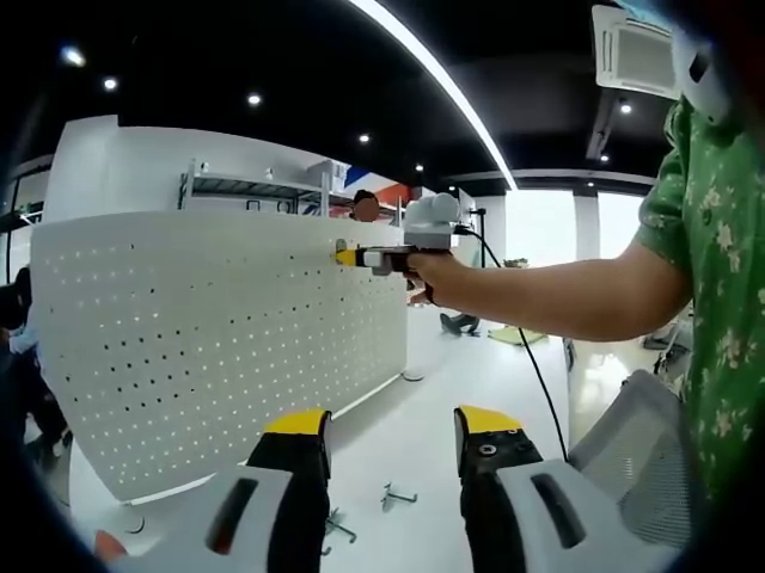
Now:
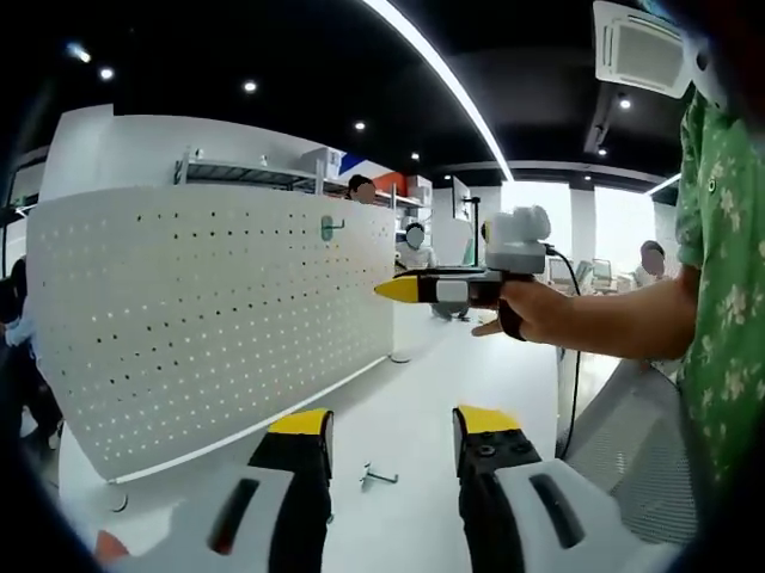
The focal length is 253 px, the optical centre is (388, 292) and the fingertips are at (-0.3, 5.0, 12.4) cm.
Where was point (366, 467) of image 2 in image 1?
[386, 488]
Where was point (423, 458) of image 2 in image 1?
[437, 477]
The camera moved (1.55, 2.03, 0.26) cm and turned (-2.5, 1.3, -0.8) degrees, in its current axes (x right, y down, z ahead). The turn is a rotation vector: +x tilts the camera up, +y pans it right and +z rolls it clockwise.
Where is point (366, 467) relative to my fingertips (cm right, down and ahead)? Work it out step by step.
Match in image 1: (386, 488)
Lens distortion: too large to triangulate
Depth by eye ≈ 27.2 cm
Right of the camera ≈ -2.9 cm
Down from the camera ≈ 22.9 cm
Offset = (right, down, depth) − fingertips = (-2.9, 22.9, 27.2) − (-0.3, 5.0, 12.4) = (-2.6, 17.9, 14.8) cm
If I closed now, would that point be between the fingertips? no
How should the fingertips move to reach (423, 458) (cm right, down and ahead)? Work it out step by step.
Match in image 1: (437, 477)
Lens distortion: too large to triangulate
Depth by eye ≈ 29.8 cm
Right of the camera ≈ 4.9 cm
Down from the camera ≈ 23.4 cm
Offset = (right, down, depth) − fingertips = (4.9, 23.4, 29.8) − (-0.3, 5.0, 12.4) = (5.2, 18.4, 17.4) cm
If I closed now, would that point be between the fingertips? no
